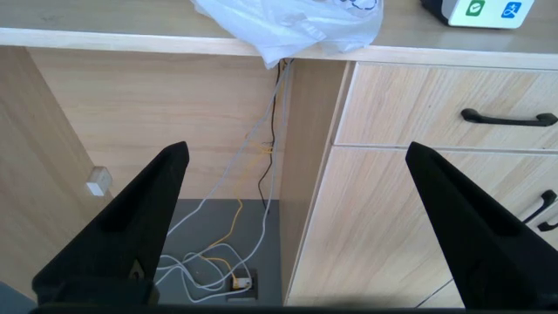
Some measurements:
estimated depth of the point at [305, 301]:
88.1 cm
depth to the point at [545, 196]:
51.2 cm
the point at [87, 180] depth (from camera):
105.6 cm
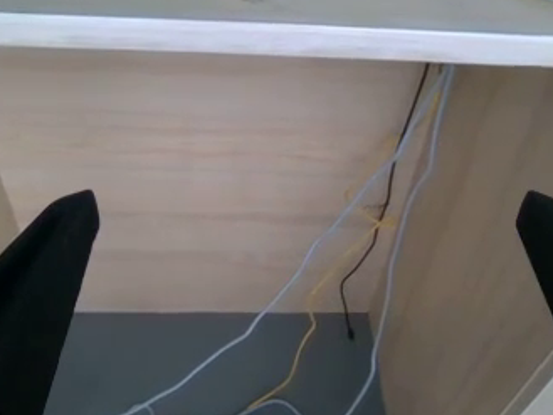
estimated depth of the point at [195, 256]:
113.0 cm
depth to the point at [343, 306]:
123.7 cm
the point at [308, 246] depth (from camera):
112.5 cm
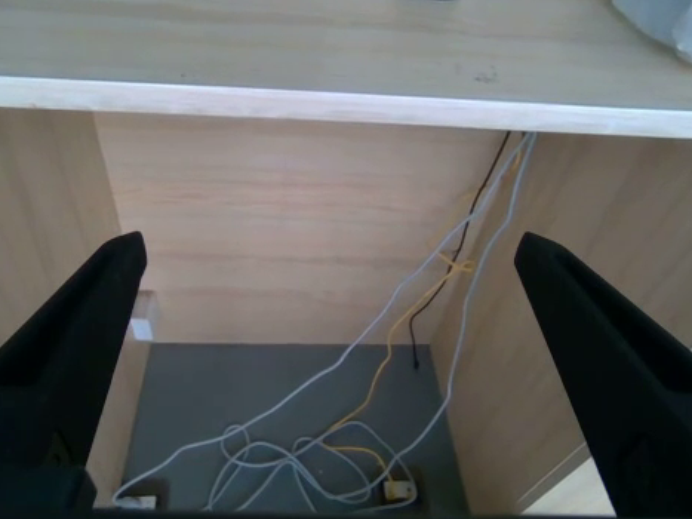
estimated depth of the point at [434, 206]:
98.8 cm
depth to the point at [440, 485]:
108.5 cm
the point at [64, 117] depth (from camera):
65.3 cm
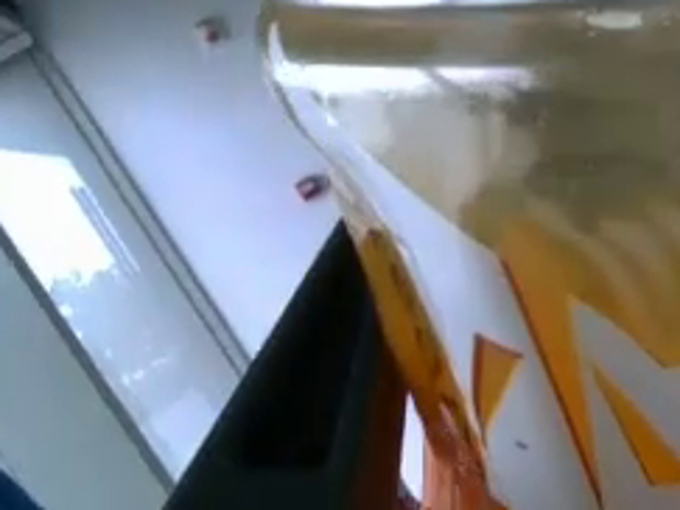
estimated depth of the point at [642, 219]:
7.0 cm
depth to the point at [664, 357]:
7.4 cm
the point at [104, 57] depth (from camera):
371.3 cm
